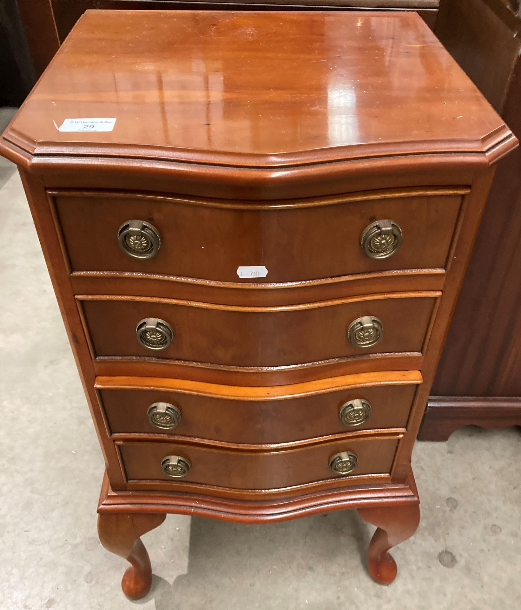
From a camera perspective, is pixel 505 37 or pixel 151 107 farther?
pixel 505 37

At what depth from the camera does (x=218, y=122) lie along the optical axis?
644 mm

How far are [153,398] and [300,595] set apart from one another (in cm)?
67

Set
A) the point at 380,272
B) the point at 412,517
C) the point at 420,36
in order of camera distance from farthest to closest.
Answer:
the point at 412,517
the point at 420,36
the point at 380,272

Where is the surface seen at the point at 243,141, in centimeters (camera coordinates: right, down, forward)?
(-2, -18, 61)

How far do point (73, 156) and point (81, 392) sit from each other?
3.87 ft

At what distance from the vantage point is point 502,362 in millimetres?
1347

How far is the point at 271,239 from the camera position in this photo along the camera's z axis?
655 millimetres

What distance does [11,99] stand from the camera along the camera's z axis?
2.92 m

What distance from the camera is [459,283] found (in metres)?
0.74

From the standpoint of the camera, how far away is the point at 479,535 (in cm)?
130

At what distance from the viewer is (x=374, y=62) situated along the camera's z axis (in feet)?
2.56

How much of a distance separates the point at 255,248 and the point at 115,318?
24 cm

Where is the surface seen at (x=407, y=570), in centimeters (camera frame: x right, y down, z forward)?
(34, 61, 125)

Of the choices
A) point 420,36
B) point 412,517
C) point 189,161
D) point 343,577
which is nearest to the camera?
point 189,161

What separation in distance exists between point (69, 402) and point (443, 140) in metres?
1.35

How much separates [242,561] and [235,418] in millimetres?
579

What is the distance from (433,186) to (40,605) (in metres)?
1.18

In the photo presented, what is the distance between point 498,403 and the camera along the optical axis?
4.66 ft

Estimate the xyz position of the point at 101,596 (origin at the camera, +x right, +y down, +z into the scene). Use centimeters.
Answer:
(-35, 65, 120)

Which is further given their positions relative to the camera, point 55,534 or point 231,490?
point 55,534

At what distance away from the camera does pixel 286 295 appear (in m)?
0.71

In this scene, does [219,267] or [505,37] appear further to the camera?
[505,37]
